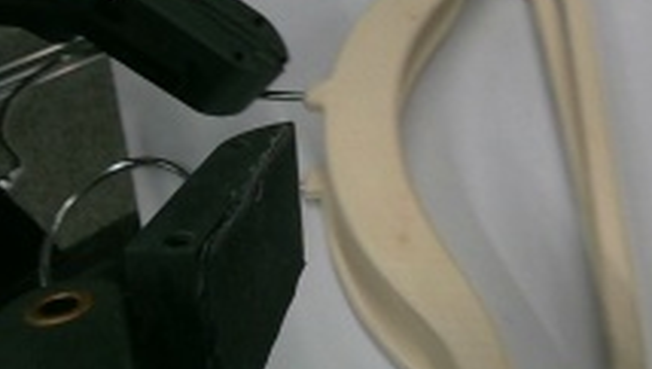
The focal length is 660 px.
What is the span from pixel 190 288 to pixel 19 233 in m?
0.458

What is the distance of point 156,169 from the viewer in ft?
0.675

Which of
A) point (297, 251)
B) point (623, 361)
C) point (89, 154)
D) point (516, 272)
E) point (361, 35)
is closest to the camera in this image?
point (297, 251)

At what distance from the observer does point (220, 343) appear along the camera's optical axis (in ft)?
0.238

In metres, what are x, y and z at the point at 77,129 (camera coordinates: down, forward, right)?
(-0.097, 1.211, -0.411)

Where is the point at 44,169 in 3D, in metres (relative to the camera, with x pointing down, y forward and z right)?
(-0.030, 1.182, -0.450)

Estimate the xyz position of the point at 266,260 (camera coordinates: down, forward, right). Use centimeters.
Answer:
(0.9, 8.7, -0.7)

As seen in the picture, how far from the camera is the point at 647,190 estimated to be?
0.157 metres

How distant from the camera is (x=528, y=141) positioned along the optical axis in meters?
0.175

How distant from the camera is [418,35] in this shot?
190 millimetres

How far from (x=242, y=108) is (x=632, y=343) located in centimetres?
10.4

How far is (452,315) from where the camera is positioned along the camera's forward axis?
5.45 inches

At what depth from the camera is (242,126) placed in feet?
0.682

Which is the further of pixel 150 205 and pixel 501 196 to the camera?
pixel 150 205

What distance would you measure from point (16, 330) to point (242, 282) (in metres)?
0.022

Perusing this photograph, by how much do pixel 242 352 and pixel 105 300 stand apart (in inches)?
0.63

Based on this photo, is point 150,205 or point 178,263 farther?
point 150,205

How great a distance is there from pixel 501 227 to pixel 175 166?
97 millimetres

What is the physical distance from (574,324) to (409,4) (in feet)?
0.340

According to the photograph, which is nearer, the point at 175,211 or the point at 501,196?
the point at 175,211

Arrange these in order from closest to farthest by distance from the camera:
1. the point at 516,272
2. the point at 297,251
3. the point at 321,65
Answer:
the point at 297,251 → the point at 516,272 → the point at 321,65

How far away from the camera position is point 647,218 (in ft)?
0.501

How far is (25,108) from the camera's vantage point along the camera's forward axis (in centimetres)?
128.2
